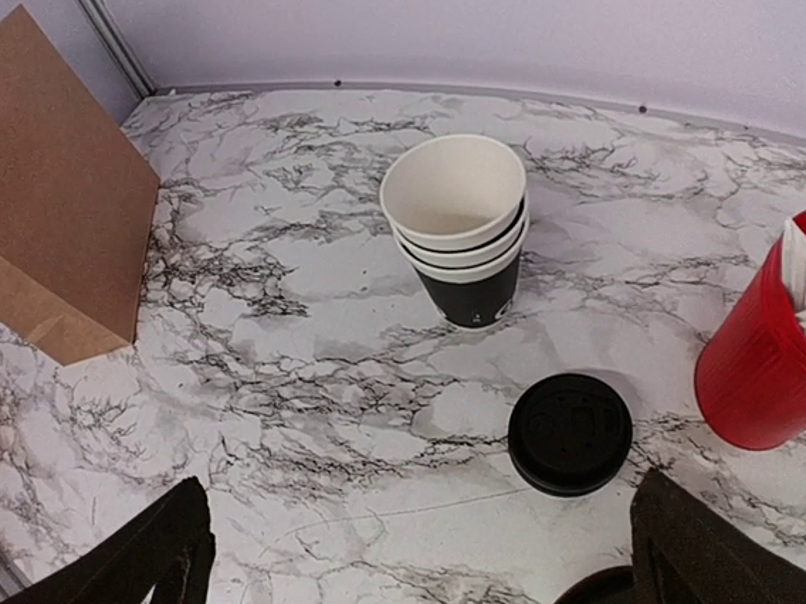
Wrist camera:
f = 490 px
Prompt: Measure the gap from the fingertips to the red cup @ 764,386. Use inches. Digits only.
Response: 9.4

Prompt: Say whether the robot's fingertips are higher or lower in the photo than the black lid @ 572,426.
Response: lower

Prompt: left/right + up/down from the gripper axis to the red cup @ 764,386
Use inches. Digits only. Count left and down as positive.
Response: (-7.8, 2.9)

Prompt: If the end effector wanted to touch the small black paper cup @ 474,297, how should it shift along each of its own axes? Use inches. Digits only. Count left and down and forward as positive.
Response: (-1.5, 3.0, 8.9)

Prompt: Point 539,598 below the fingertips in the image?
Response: yes

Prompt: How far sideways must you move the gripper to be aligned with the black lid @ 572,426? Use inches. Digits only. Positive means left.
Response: -4.1

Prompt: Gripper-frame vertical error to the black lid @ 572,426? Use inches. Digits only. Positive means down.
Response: 5.7

